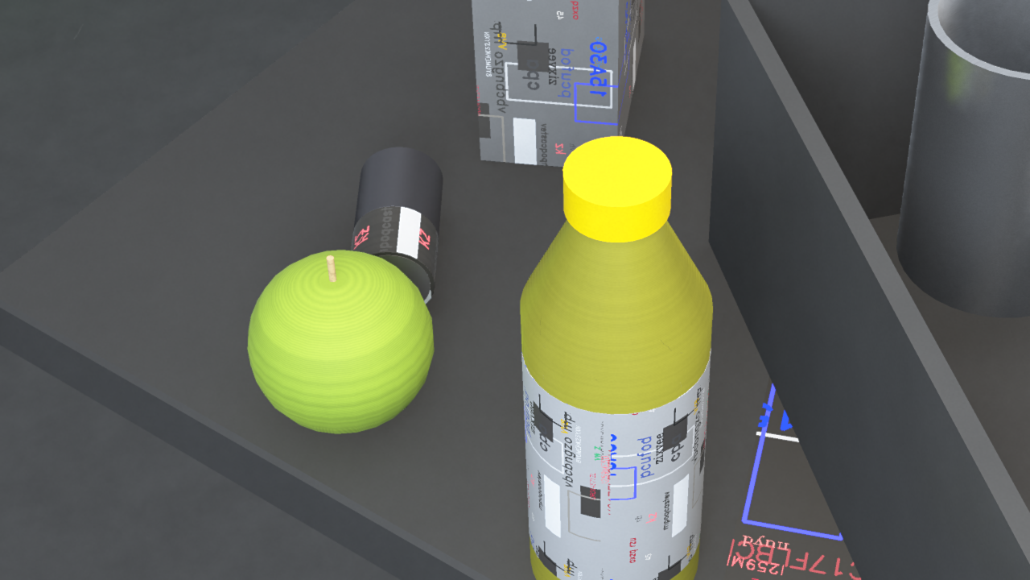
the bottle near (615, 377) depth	54.5 cm
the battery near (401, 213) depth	72.5 cm
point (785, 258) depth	65.4 cm
